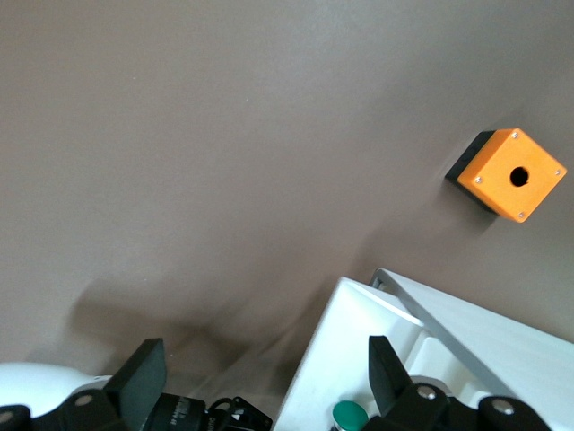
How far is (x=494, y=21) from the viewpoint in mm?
395

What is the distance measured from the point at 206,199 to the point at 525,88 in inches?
15.94

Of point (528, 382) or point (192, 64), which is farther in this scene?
point (192, 64)

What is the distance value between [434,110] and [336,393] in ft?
1.143

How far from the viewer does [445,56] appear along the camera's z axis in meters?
0.400

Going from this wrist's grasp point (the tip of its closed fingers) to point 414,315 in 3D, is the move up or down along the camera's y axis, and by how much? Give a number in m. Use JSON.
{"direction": "down", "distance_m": 0.033}

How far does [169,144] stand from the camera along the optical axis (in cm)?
40.7

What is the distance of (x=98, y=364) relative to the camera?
0.458 meters

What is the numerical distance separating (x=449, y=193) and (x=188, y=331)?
0.378 meters

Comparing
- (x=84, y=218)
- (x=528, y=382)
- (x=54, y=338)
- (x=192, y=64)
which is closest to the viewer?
(x=528, y=382)

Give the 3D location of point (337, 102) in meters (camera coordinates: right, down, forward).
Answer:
(0.057, -0.134, 0.406)

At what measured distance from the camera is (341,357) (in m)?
0.382

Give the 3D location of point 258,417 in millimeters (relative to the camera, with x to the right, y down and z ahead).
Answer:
(-32, 210, 361)

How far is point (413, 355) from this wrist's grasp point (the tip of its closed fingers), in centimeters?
19.9

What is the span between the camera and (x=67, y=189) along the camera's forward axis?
412mm

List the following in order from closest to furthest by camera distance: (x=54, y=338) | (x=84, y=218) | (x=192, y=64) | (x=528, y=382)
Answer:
(x=528, y=382) < (x=192, y=64) < (x=84, y=218) < (x=54, y=338)

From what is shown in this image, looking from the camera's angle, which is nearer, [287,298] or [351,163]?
[351,163]

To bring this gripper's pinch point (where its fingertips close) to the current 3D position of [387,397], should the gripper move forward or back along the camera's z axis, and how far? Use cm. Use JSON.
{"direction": "back", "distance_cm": 4.4}

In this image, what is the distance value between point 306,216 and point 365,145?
0.368ft

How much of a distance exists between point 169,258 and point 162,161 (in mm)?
120

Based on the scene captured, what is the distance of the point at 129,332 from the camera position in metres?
0.450

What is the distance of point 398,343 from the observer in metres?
0.342

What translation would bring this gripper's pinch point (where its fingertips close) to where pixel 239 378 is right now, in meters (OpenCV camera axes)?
(-0.057, 0.160, 0.306)

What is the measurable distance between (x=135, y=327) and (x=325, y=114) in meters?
0.360

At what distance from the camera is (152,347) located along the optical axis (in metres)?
0.137

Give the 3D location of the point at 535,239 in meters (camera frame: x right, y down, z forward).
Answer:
(0.322, 0.029, 0.449)

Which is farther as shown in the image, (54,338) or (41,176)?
(54,338)
